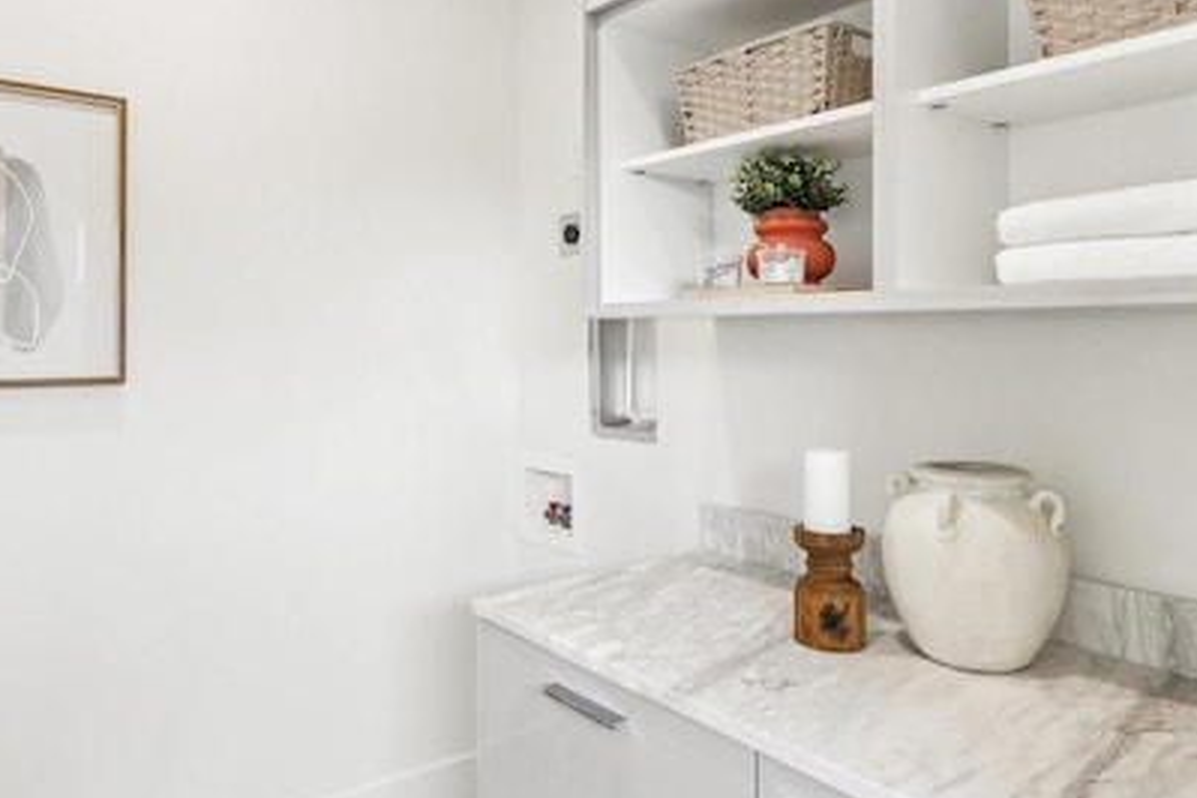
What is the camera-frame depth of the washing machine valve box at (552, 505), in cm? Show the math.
Opposite edges: (548, 469), (550, 543)
Real span across the view ~ 20.1 cm
Span in the image = sqrt((550 - 548)**2 + (543 - 469)**2) = 74 px
Focal length ~ 900 px
Depth = focal length * real span / span in the image = 900 * 20.1 / 74 = 244.5 cm
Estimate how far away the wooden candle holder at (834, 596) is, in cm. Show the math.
Opposite edges: (830, 532), (829, 652)
Real span across the view ~ 18.0 cm
Span in the image = sqrt((830 - 829)**2 + (652 - 532)**2) = 120 px
Depth = focal length * real span / span in the image = 900 * 18.0 / 120 = 135.0 cm
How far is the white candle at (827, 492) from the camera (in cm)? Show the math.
Opposite edges: (828, 449), (828, 535)
Real span across the view ~ 13.3 cm
Span in the image = 535 - 449 = 86 px
Depth = focal length * real span / span in the image = 900 * 13.3 / 86 = 139.2 cm
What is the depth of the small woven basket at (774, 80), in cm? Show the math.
Opposite edges: (675, 101), (872, 54)
Real span across the view ~ 33.6 cm
Span in the image = sqrt((872 - 675)**2 + (101 - 54)**2) = 203 px
Depth = focal length * real span / span in the image = 900 * 33.6 / 203 = 149.0 cm
